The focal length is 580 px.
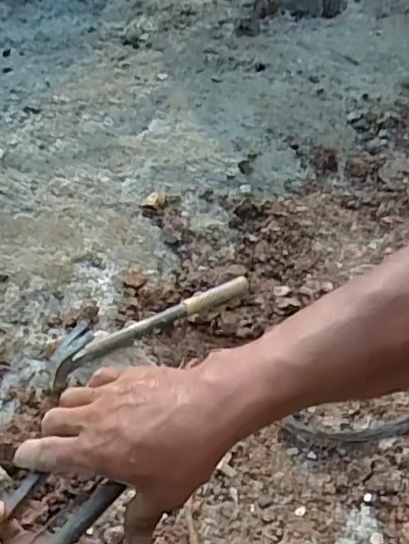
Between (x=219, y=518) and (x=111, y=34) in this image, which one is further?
(x=111, y=34)

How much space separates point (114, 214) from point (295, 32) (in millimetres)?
789

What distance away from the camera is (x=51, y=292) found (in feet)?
3.00

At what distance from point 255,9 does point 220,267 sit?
38.28 inches

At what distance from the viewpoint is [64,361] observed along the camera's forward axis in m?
0.74

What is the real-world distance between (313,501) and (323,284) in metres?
0.38

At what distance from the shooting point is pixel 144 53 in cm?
147.9

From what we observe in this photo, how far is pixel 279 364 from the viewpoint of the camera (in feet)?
1.10

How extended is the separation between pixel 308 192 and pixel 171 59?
0.52 m

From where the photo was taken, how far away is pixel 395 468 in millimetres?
707

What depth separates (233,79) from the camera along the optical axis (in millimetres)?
1311

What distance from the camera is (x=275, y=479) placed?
0.70m

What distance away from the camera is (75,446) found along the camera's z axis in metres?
0.36

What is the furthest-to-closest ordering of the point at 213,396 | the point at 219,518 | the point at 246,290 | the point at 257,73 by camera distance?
the point at 257,73 → the point at 246,290 → the point at 219,518 → the point at 213,396

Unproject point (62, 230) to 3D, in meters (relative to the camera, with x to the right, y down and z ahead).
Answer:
(-0.244, -0.070, 1.008)

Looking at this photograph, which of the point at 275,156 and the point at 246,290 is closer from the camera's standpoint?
the point at 246,290

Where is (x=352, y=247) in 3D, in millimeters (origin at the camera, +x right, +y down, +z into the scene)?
(262, -42, 1040)

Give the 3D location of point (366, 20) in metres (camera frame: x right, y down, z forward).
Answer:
(0.421, -0.652, 1.566)

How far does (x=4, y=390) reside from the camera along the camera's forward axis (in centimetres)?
81.9

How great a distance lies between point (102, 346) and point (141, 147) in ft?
1.68

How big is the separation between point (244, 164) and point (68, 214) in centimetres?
35.9

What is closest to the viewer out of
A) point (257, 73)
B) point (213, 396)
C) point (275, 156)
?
point (213, 396)

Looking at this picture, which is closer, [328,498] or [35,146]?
[328,498]
